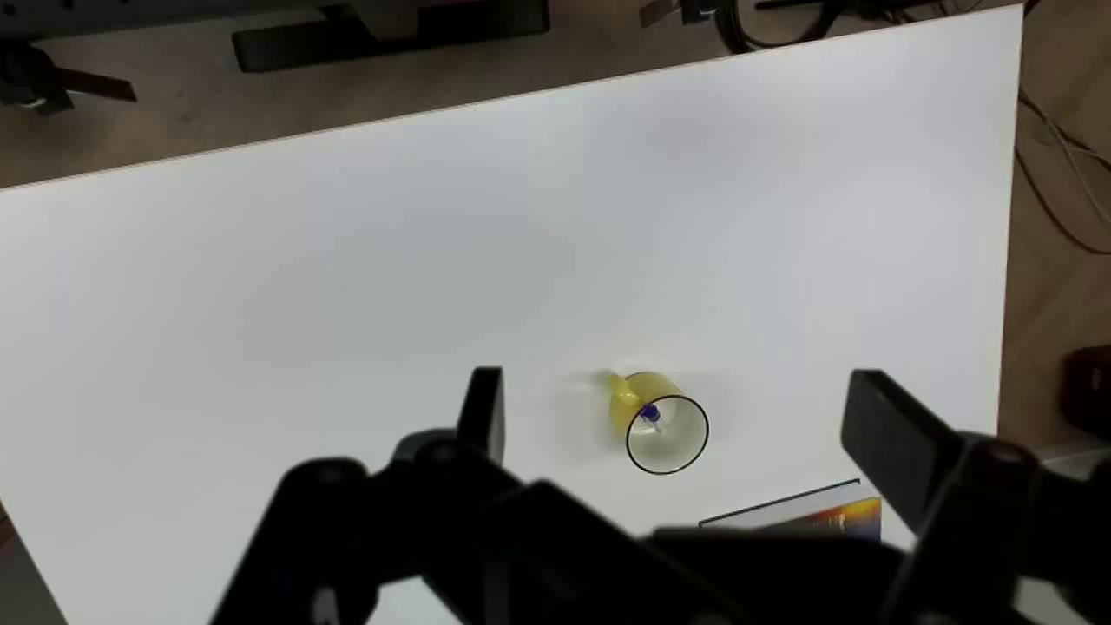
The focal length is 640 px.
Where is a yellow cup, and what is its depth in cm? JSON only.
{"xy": [661, 422], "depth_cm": 75.6}
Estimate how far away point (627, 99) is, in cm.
66.6
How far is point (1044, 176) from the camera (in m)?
1.69
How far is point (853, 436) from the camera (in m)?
0.16
